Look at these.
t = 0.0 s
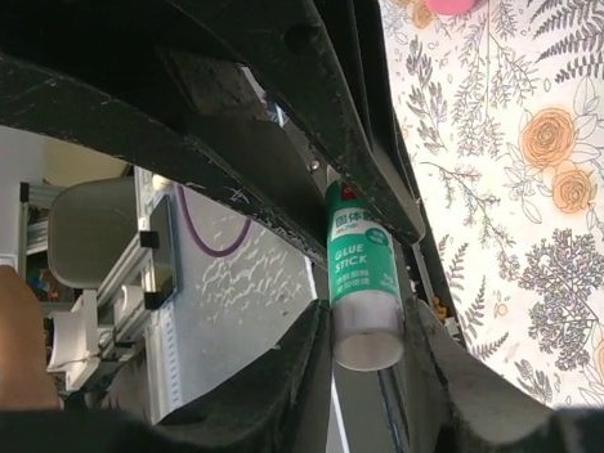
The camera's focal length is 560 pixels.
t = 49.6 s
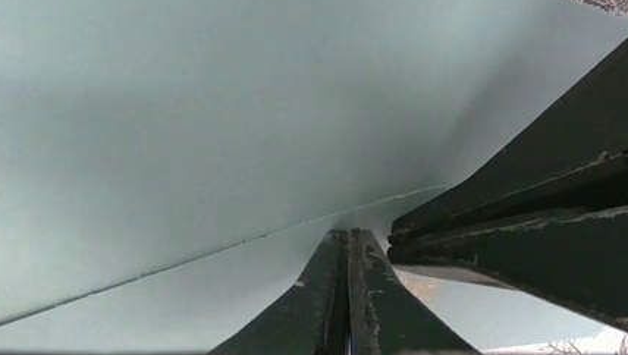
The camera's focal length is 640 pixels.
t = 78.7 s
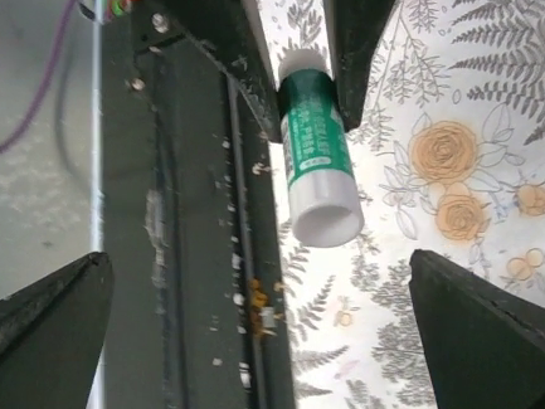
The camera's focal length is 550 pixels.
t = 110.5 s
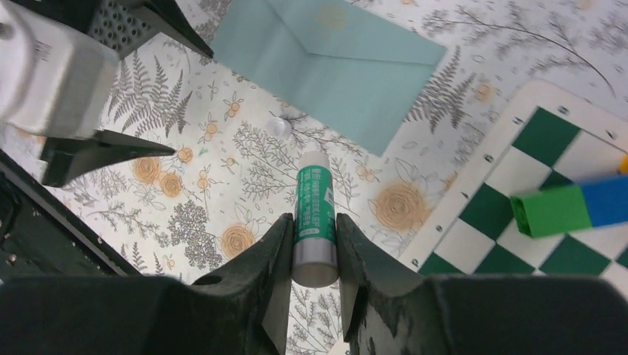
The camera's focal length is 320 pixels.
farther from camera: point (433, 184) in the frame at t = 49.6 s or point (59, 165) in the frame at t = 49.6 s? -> Point (433, 184) in the frame at t = 49.6 s
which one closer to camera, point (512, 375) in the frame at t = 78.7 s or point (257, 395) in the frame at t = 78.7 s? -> Point (512, 375) in the frame at t = 78.7 s
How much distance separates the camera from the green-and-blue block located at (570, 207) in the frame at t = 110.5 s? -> Roughly 22.8 cm
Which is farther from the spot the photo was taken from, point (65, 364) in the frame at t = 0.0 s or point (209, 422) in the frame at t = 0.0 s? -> Point (65, 364) in the frame at t = 0.0 s
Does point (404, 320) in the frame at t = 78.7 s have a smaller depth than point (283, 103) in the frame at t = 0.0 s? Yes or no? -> No
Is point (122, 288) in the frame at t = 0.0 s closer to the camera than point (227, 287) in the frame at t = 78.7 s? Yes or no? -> No
